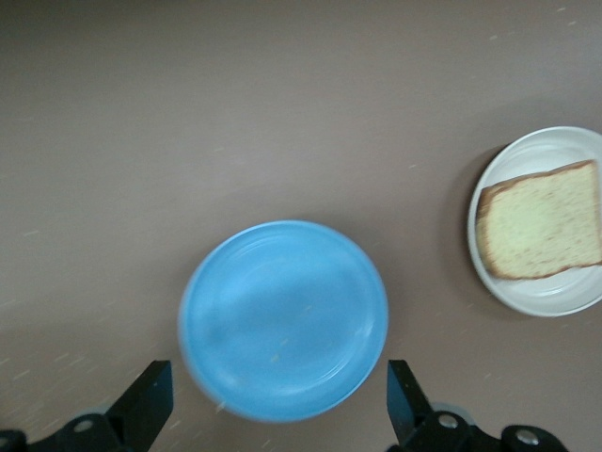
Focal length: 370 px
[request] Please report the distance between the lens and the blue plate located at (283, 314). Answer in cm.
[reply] 37.1
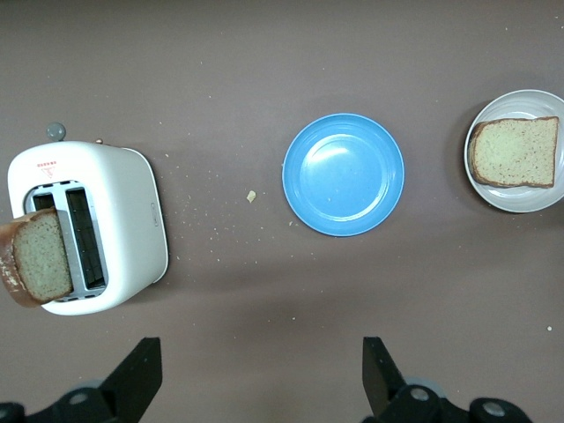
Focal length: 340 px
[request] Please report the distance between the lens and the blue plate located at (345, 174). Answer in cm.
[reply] 57.1
